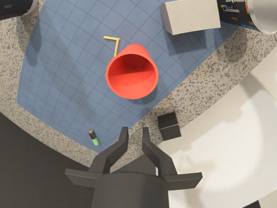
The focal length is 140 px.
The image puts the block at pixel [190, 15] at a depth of 145 mm.
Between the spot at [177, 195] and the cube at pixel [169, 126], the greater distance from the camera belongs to the spot at [177, 195].
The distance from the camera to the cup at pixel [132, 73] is 235 mm.
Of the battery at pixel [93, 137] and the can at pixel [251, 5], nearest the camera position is the can.
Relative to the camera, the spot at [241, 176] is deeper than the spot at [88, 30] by 148 mm.
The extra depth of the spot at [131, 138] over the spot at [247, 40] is 168 mm.
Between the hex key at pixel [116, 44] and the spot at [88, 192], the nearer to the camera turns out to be the hex key at pixel [116, 44].
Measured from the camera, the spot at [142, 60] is 244 mm away.
